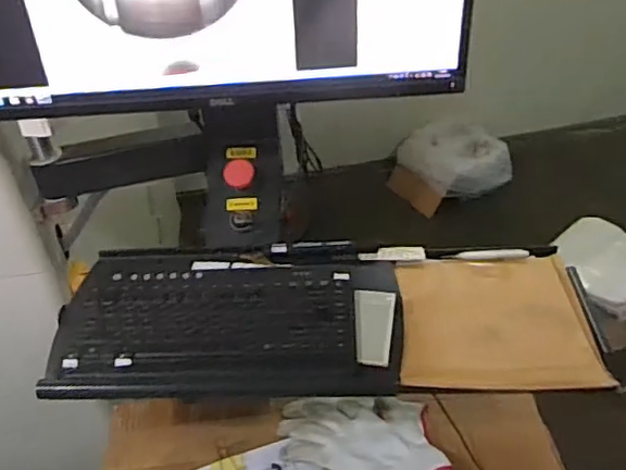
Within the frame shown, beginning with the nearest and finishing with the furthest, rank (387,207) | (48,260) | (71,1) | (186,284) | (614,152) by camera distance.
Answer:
(71,1) < (186,284) < (48,260) < (614,152) < (387,207)

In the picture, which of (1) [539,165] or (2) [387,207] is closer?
(1) [539,165]

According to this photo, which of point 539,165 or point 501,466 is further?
point 539,165

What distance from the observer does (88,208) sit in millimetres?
1008

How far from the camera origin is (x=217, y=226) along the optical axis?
892 mm

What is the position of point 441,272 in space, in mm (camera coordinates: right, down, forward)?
(153, 45, 774)

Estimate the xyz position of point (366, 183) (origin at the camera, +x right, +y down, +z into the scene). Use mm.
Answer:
(206, -197, 2523)

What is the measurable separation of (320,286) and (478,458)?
11.14 inches

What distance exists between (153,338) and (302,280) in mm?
182

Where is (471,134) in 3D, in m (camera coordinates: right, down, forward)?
(0.536, -0.339, 2.250)

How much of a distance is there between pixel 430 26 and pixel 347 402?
1.485 ft

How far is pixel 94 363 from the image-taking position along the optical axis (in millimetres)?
669

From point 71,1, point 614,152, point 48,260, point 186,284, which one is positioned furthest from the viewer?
point 614,152

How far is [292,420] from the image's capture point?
0.81 m

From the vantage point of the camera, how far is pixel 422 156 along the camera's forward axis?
7.721 ft

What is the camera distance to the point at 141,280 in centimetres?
76.5

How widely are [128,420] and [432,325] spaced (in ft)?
1.40

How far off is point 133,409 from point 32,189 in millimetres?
350

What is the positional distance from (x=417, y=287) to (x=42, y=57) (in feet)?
1.61

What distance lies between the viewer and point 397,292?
743mm

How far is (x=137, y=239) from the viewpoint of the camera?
1759 mm

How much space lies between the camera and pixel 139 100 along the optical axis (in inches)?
30.27

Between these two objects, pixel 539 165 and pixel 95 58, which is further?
pixel 539 165
